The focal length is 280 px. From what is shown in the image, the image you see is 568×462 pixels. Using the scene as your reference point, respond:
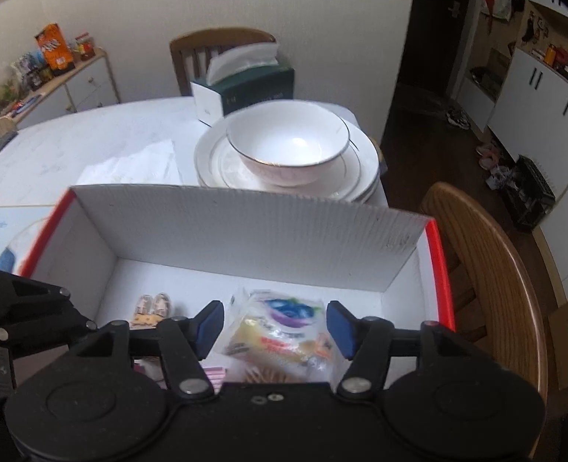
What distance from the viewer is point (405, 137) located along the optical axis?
1.640 meters

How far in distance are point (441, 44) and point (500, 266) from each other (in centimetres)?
262.4

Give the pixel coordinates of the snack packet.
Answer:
[282,334]

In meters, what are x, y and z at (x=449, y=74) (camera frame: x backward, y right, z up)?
(-1.884, 1.520, 1.462)

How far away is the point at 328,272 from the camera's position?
221 millimetres

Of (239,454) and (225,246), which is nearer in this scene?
(239,454)

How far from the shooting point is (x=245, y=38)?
78.3cm

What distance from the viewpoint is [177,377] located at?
57mm

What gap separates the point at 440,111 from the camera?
1905 mm

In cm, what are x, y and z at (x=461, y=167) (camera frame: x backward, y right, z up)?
(-147.5, 114.8, 42.6)

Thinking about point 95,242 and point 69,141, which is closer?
point 95,242

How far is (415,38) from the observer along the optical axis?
180.6 centimetres

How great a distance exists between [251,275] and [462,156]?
1.894m

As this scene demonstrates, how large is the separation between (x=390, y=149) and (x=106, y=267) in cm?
164.7

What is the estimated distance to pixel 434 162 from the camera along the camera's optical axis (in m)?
1.492

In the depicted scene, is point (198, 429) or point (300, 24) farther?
point (300, 24)

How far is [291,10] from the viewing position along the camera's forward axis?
0.706 m

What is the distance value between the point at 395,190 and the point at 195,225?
51.58 inches
